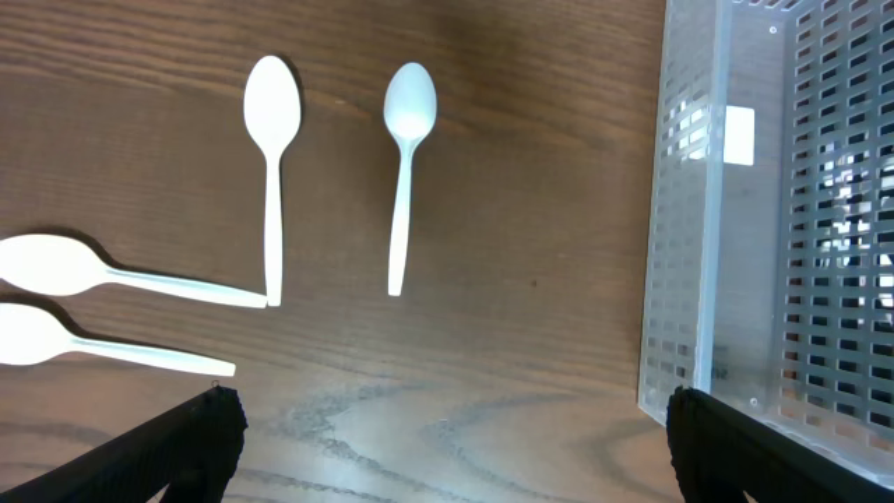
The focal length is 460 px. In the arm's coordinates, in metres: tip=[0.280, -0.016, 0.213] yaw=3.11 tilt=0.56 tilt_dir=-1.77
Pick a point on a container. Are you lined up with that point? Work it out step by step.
Container: pixel (768, 309)
Where the gripper would land: (415, 329)
Error right in the picture: about 0.269 m
Error up in the picture: about 0.015 m
Picture right, in the arm's axes = (cos(yaw), sin(yaw)) = (cos(3.11), sin(3.11)) = (-1.000, 0.032)
Picture up, in the arm's axes = (-sin(yaw), cos(yaw)) = (-0.032, -1.000)
Move = error right * picture right + error up * picture up = 0.269 * (-1.000, 0.032) + 0.015 * (-0.032, -1.000) = (-0.269, -0.006) m
Goal = tip + move = (0.280, -0.016) + (-0.269, -0.006) = (0.011, -0.022) m
Distance to move = sqrt((-0.269)^2 + (-0.006)^2) = 0.269 m
Lined up (within 0.02 m)? 0.269 >= 0.02, so no
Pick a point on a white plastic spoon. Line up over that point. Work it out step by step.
White plastic spoon: pixel (50, 264)
Where the gripper would land: (415, 329)
Error right in the picture: about -0.238 m
Error up in the picture: about 0.041 m
Picture right, in the arm's axes = (cos(yaw), sin(yaw)) = (cos(3.11), sin(3.11)) = (-1.000, 0.032)
Picture up, in the arm's axes = (-sin(yaw), cos(yaw)) = (-0.032, -1.000)
Move = error right * picture right + error up * picture up = -0.238 * (-1.000, 0.032) + 0.041 * (-0.032, -1.000) = (0.237, -0.049) m
Goal = tip + move = (0.280, -0.016) + (0.237, -0.049) = (0.517, -0.065) m
Distance to move = sqrt(0.237^2 + (-0.049)^2) = 0.242 m
Lined up to begin with (within 0.02 m)? 0.242 >= 0.02, so no
